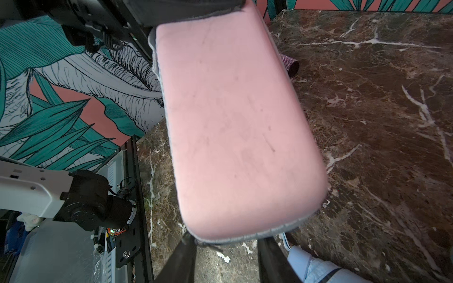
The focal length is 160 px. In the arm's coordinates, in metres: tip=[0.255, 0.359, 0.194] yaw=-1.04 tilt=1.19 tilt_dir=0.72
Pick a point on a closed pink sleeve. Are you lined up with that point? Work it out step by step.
Closed pink sleeve: at (233, 127)
Going straight down, the gripper lands at: (225, 236)
Gap right in the picture ≈ 0.025 m
Gap up in the picture ≈ 0.034 m
Picture right, in the arm's axes = (cos(yaw), sin(yaw)) = (cos(-1.04), sin(-1.04)) = (0.506, -0.862)
Picture up, in the arm's axes = (-sin(yaw), cos(yaw)) = (0.862, 0.506)
Move = gap right × picture right + gap up × picture up = 0.025 × (0.506, -0.862) + 0.034 × (0.862, 0.506) = (0.042, -0.004) m
New position = tip + move = (0.255, 0.359) + (0.042, -0.004) = (0.297, 0.355) m
Length of the move = √(0.042² + (-0.004)²) = 0.042 m
Lined up (within 0.02 m)? 0.042 ≥ 0.02, so no
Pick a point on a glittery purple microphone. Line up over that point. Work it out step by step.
Glittery purple microphone: at (289, 64)
Going straight down, the gripper lands at: (225, 236)
Gap right in the picture ≈ 0.105 m
Gap up in the picture ≈ 0.344 m
Picture right, in the arm's axes = (cos(yaw), sin(yaw)) = (cos(-1.04), sin(-1.04)) = (0.506, -0.862)
Picture up, in the arm's axes = (-sin(yaw), cos(yaw)) = (0.862, 0.506)
Move = gap right × picture right + gap up × picture up = 0.105 × (0.506, -0.862) + 0.344 × (0.862, 0.506) = (0.350, 0.084) m
New position = tip + move = (0.255, 0.359) + (0.350, 0.084) = (0.605, 0.443) m
Length of the move = √(0.350² + 0.084²) = 0.360 m
Already lined up (within 0.02 m)? 0.360 ≥ 0.02, so no
